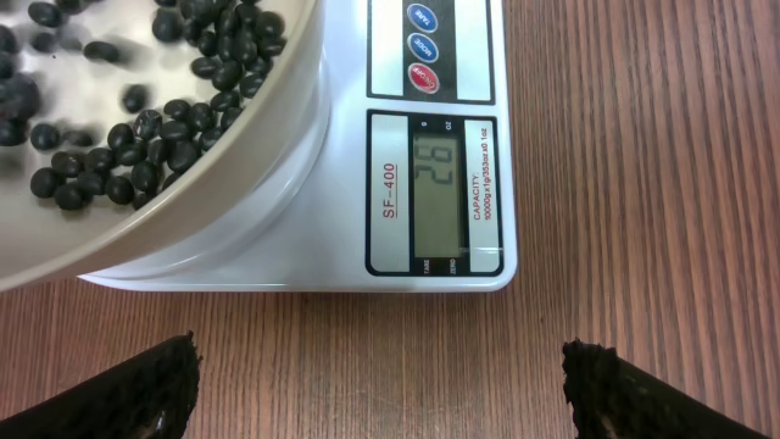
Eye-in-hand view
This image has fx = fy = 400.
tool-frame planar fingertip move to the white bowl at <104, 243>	5 centimetres to the left, 4 centimetres up.
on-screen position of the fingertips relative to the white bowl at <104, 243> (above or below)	Below.
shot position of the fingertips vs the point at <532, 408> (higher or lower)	Higher.
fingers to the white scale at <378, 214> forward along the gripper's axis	7 centimetres.
